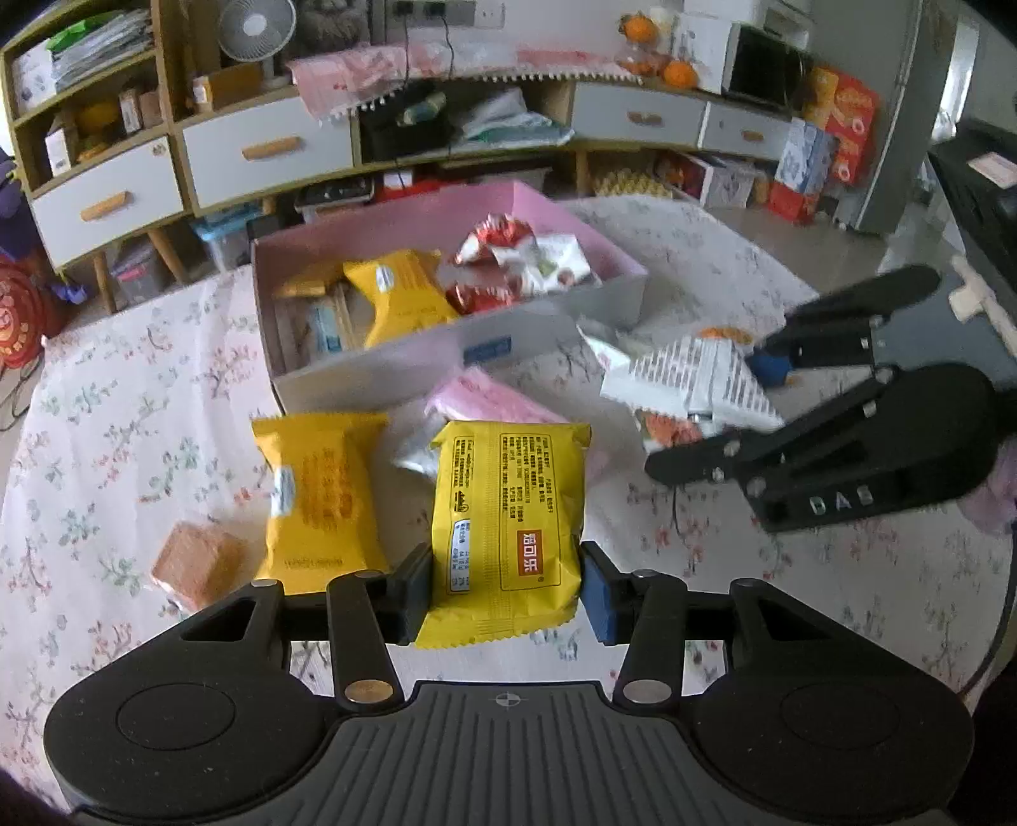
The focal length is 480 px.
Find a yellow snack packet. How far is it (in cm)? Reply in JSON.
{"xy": [509, 521], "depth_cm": 13.9}
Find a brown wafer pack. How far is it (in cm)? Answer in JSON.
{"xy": [197, 563], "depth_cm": 18.3}
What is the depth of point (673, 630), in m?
0.075
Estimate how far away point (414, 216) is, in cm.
38.5
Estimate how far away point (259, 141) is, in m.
0.734
